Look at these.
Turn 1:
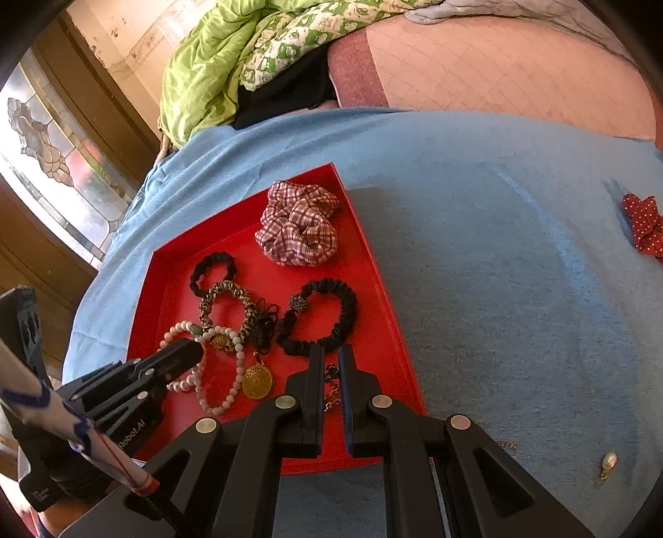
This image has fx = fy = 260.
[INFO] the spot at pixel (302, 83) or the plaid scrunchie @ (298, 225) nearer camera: The plaid scrunchie @ (298, 225).
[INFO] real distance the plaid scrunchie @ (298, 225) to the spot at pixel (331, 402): 12.9 cm.
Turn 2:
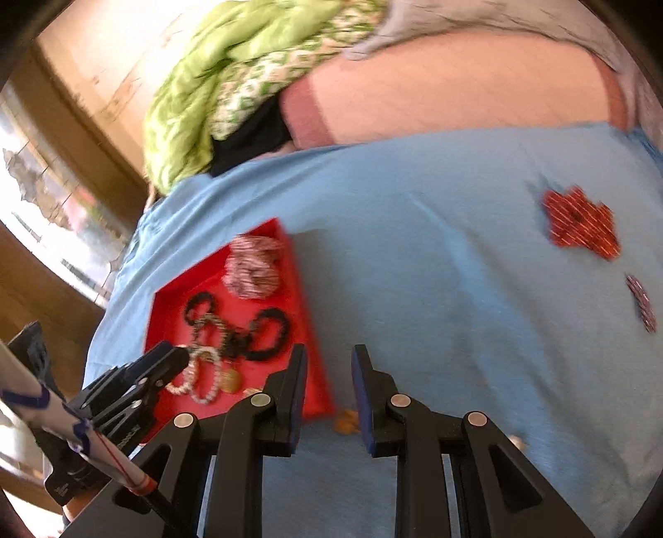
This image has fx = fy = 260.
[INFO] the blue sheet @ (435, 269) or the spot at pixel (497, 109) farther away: The spot at pixel (497, 109).
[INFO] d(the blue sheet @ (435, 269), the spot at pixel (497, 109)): 37.2 cm.
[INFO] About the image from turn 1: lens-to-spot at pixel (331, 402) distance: 14.4 cm.
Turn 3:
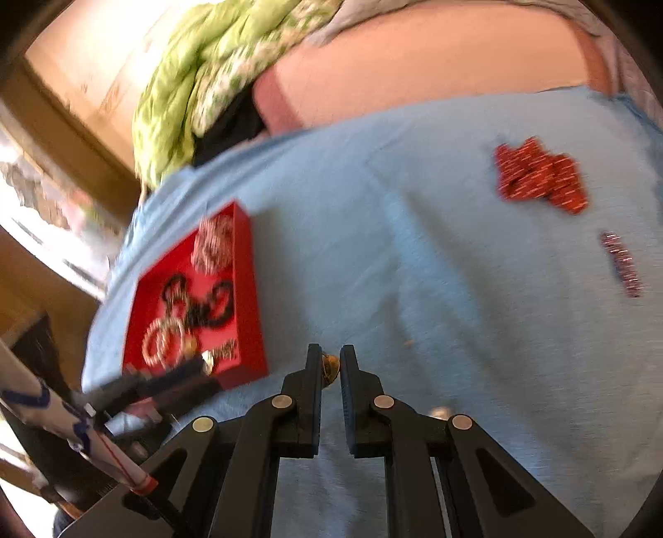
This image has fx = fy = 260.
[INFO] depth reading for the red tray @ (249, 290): 24.2 cm.
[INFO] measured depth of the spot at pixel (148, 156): 51.3 cm.
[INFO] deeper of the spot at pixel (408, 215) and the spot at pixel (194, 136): The spot at pixel (194, 136).
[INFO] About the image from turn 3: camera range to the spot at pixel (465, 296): 15.7 cm.
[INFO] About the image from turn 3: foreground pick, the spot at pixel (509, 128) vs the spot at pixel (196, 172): The spot at pixel (509, 128).
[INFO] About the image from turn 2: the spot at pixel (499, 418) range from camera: 13.1 cm.
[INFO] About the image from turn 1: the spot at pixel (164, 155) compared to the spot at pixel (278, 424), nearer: The spot at pixel (278, 424).
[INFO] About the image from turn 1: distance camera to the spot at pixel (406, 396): 13.1 cm.
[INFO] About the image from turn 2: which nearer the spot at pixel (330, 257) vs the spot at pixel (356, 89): The spot at pixel (330, 257).
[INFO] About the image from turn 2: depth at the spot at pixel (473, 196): 24.5 cm.
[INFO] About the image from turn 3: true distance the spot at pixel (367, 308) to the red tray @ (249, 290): 11.9 cm.
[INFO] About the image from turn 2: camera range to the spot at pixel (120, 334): 38.5 cm.
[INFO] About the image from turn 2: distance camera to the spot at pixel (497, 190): 23.4 cm.
